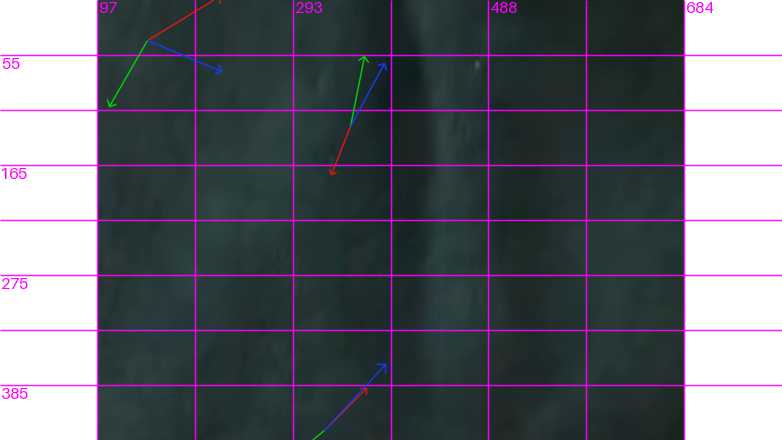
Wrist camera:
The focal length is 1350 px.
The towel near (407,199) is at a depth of 29 cm.
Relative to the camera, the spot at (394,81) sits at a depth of 29 cm.
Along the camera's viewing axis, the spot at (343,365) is 28 cm out.
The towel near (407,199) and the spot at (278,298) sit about 3 cm from each other.
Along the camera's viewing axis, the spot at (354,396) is 28 cm out.
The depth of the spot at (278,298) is 29 cm.
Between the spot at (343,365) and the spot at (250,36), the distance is 7 cm.
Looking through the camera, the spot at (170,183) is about 30 cm away.
